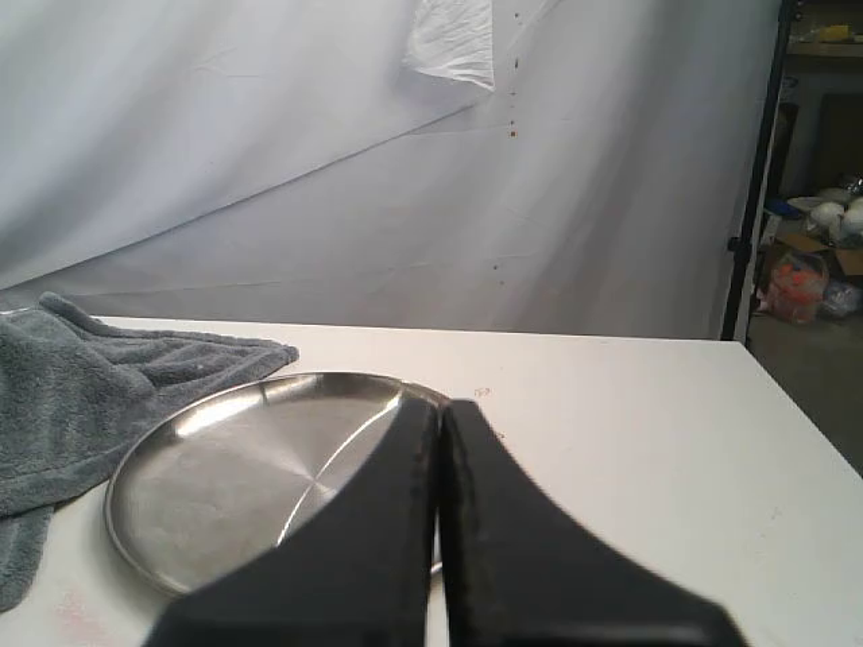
(1) To center the plate at (217,485) on the gripper's axis, what sideways and vertical motion is required? Answer in centimeters. Just the number. Positive means right and down.
Solution: (-14.5, +20.8)
(2) How much reach is still needed along the approach axis to get level with the plate at (217,485)? Answer in centimeters. Just the number.
Solution: 28.6
(3) How distant is the towel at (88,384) from the gripper fingertips? Answer in centimeters. Just the number.
Solution: 43.7
